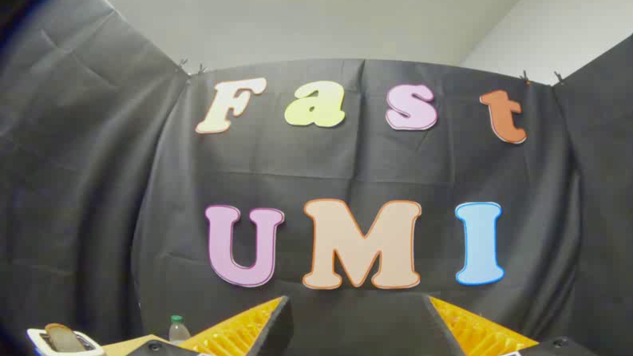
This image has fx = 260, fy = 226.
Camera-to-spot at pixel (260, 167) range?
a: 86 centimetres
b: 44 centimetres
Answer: a
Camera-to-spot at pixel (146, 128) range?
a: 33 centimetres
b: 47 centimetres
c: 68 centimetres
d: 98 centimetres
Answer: d
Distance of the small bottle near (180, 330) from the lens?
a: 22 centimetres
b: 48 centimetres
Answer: b
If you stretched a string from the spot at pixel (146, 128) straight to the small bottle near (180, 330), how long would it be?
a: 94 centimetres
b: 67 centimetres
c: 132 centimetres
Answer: a
